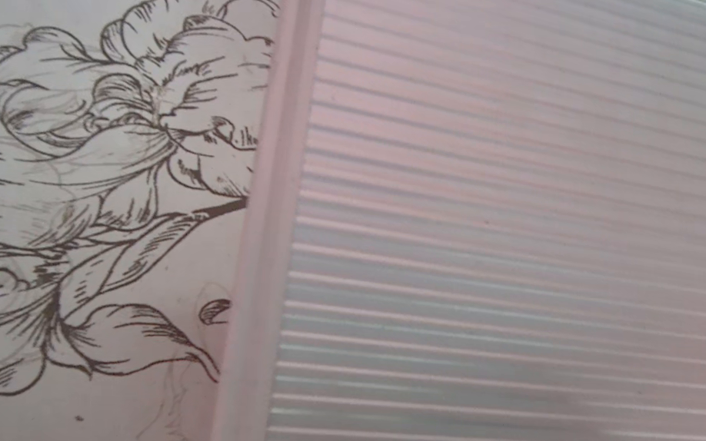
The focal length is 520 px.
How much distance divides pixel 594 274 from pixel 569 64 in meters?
0.05

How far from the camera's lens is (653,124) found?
11.4cm

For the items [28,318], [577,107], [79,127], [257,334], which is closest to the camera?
[257,334]

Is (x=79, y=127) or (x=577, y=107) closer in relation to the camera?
(x=577, y=107)

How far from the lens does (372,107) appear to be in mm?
108

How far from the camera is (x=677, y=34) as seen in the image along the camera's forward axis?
125 mm

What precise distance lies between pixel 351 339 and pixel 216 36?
0.410 feet

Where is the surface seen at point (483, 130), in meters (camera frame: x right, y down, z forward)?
(0.028, -0.017, 0.109)

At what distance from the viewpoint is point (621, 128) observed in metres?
0.11

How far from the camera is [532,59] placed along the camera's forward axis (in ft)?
0.38

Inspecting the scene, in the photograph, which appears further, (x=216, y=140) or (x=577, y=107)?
(x=216, y=140)

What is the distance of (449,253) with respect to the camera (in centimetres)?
9.8

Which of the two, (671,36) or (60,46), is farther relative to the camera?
(60,46)

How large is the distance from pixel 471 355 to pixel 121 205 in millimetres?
111

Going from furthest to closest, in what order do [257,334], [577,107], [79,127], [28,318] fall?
[79,127] → [28,318] → [577,107] → [257,334]

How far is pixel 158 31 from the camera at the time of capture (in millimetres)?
183

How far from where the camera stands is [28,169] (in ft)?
0.54

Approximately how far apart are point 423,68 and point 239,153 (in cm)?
7.6

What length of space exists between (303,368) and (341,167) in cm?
3.6

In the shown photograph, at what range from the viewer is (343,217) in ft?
0.32

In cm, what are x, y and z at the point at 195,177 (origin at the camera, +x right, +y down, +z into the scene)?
(-4.3, -1.0, 16.6)

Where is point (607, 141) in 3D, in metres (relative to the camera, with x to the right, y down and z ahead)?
(0.058, -0.017, 0.111)
